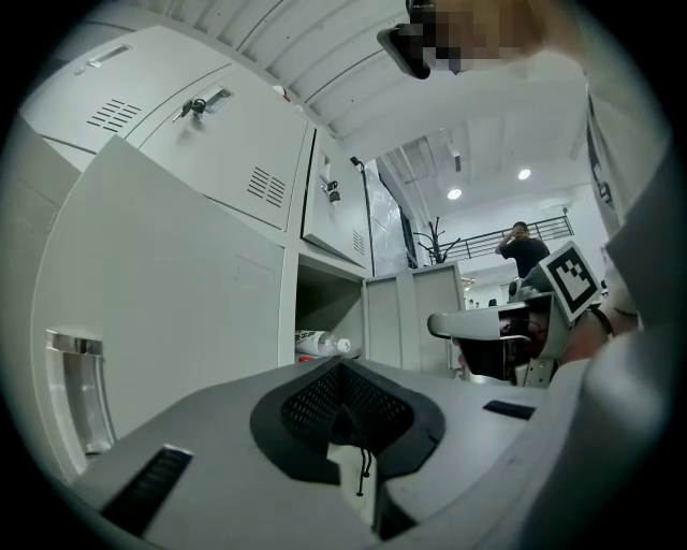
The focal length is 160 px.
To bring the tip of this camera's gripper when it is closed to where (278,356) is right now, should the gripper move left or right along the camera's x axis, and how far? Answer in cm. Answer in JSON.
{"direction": "left", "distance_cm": 10.4}

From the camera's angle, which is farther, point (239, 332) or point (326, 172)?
point (326, 172)

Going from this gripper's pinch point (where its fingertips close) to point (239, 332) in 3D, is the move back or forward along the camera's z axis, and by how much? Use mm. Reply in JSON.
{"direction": "forward", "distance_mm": 50}

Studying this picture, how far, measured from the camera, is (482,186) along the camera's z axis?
365.9cm

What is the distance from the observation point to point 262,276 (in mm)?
207

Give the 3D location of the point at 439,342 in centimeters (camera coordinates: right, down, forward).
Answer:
(21.8, 15.1, 32.3)

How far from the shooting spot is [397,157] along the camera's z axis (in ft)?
10.929

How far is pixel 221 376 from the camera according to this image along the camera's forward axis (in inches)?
4.96

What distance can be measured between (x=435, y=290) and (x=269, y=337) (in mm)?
358

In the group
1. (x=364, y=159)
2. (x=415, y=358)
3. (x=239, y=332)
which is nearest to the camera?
(x=239, y=332)

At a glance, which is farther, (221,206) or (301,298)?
(301,298)

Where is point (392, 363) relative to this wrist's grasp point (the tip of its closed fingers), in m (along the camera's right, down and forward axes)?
(0.117, 0.174, 0.270)

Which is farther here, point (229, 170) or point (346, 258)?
point (346, 258)

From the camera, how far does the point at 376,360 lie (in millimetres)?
410

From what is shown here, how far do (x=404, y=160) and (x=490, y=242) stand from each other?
398.7 cm

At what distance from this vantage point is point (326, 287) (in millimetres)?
624

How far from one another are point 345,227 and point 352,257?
0.264ft

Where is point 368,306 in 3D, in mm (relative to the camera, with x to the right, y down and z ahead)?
(71, 89, 458)

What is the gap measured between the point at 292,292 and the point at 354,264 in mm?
218

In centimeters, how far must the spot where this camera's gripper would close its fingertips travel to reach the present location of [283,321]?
16.0

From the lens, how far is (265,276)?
0.213 m

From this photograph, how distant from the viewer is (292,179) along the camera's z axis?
299 millimetres

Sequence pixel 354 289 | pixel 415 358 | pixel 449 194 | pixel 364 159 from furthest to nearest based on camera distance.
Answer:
1. pixel 449 194
2. pixel 364 159
3. pixel 354 289
4. pixel 415 358

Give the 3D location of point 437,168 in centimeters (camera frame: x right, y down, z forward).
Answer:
(255.0, -295.2, 357.9)

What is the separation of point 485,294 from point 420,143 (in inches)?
199.49

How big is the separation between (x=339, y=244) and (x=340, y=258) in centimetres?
3.6

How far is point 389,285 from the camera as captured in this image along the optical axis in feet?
1.414
